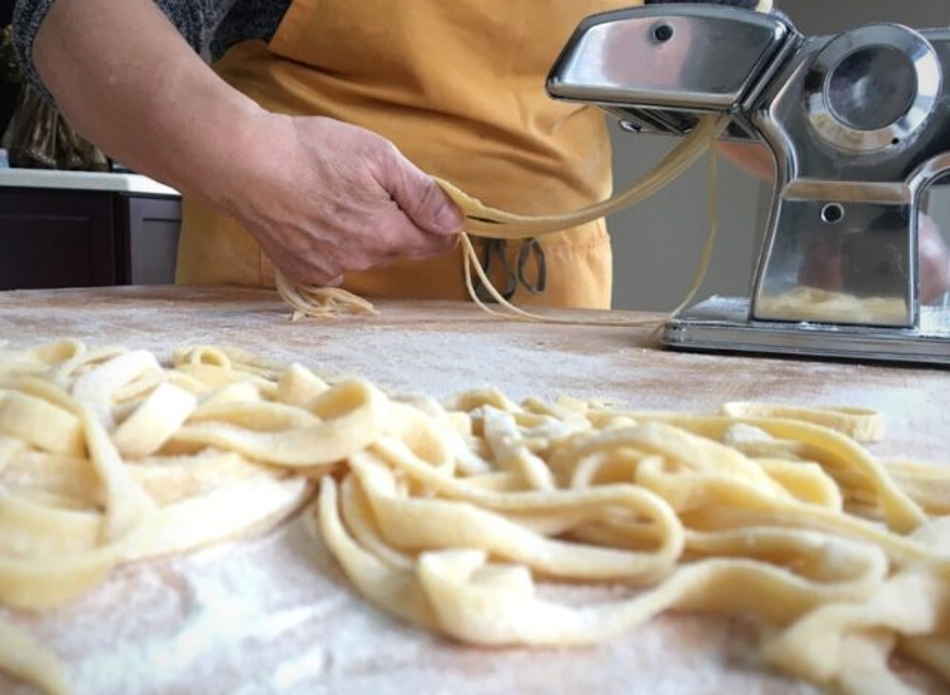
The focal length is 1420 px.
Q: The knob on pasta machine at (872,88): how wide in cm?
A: 6.2 cm
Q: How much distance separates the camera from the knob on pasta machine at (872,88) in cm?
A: 61.2 cm
